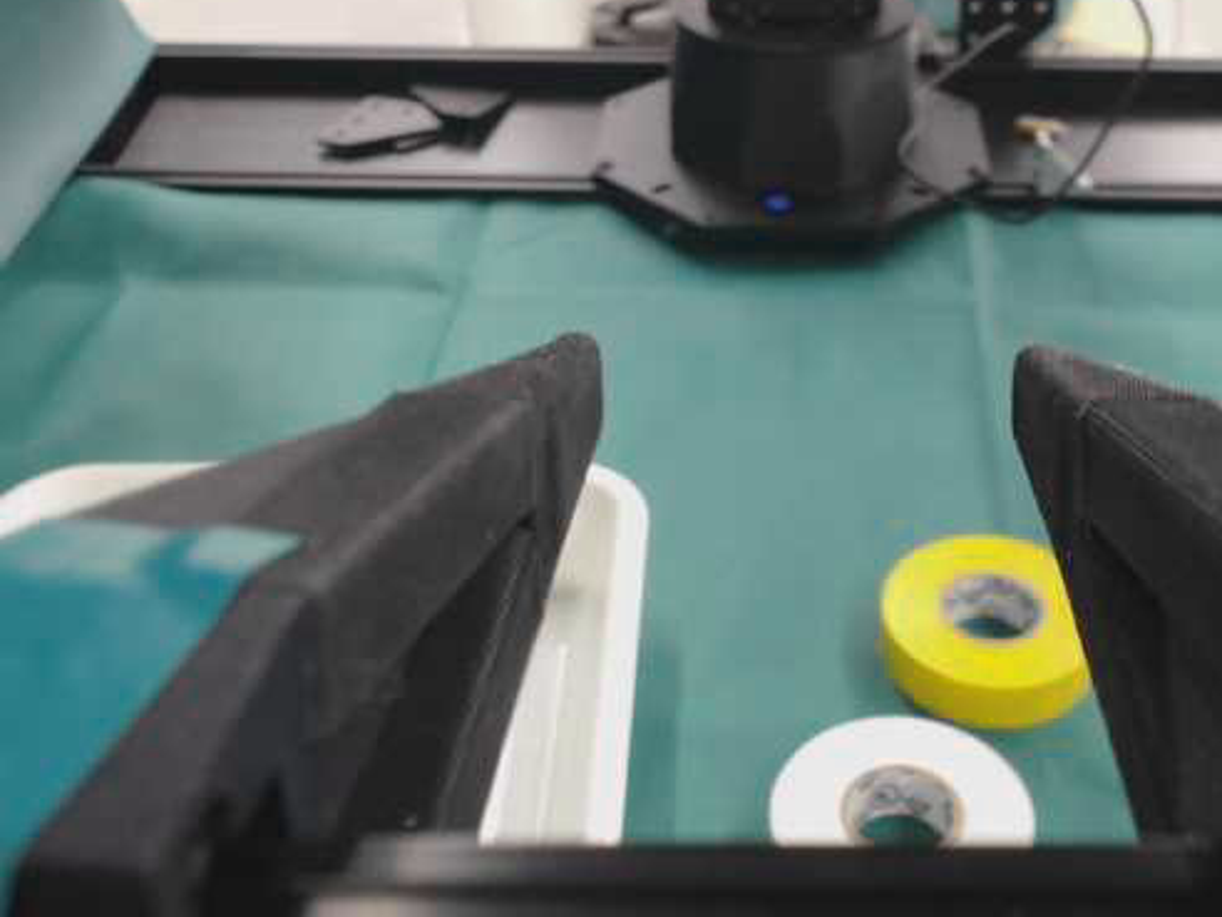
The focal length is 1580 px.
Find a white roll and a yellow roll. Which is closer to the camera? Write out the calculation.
White roll: pixel (870, 769), depth ≈ 47.3 cm
Yellow roll: pixel (979, 625), depth ≈ 55.2 cm
Compare the depths: 47.3 < 55.2
Answer: white roll
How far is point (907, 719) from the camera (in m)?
0.491
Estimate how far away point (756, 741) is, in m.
0.511
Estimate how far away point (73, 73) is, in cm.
90.7
